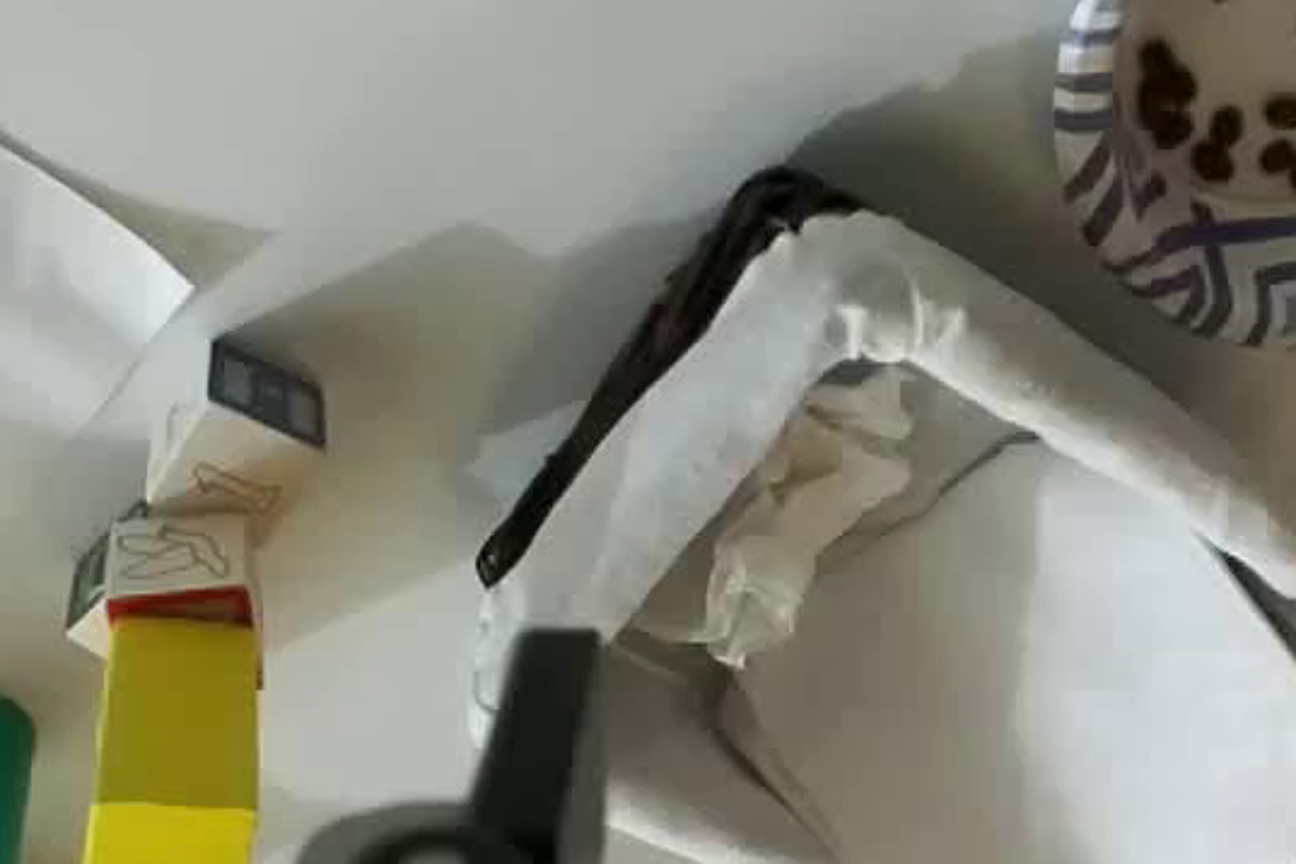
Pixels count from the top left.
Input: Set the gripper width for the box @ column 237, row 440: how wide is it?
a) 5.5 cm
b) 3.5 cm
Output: b) 3.5 cm
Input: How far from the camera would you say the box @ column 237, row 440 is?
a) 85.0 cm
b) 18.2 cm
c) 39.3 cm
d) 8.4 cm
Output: c) 39.3 cm
